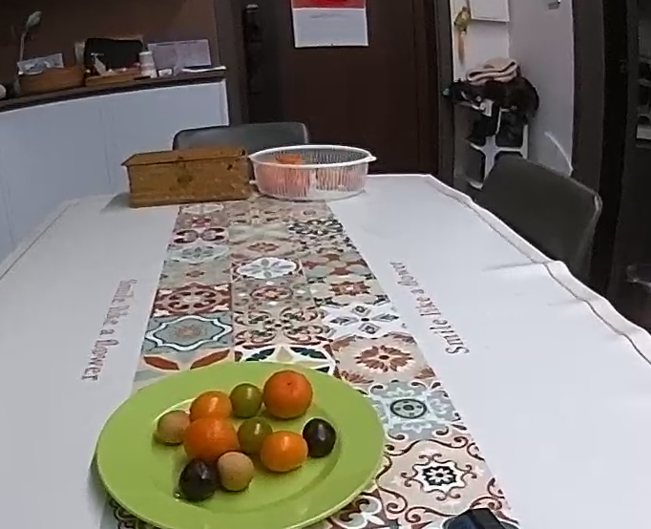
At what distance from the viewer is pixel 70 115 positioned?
197.9 cm

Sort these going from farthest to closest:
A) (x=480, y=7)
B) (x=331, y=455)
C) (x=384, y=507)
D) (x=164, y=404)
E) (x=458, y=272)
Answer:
1. (x=480, y=7)
2. (x=458, y=272)
3. (x=164, y=404)
4. (x=331, y=455)
5. (x=384, y=507)

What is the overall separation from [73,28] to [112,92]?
0.426 metres

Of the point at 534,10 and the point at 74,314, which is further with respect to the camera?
the point at 534,10

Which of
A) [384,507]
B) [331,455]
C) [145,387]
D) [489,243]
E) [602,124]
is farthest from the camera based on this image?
[602,124]

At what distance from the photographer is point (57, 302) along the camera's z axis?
2.379 feet

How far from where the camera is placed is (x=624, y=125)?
193.4 cm

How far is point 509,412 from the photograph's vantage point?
49.6 cm

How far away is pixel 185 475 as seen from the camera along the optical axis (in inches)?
14.79

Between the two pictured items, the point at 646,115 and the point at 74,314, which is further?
the point at 646,115

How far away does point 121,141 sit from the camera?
2052 millimetres

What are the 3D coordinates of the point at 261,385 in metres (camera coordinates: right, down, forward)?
(-0.056, 0.106, 0.506)

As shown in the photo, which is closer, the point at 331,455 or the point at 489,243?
the point at 331,455

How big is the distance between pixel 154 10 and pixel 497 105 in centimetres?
140.1

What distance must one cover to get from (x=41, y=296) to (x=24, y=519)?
0.461m

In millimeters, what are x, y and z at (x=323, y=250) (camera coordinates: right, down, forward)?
(-3, -21, 892)

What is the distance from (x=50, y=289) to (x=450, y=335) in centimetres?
54.4

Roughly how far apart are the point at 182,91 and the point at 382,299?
159.4cm

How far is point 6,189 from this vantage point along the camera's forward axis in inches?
76.57

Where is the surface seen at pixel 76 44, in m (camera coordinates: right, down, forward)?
(-0.962, -0.933, 2.132)

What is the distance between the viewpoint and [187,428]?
16.18 inches

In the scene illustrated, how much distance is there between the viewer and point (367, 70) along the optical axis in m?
2.574

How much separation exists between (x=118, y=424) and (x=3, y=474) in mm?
106
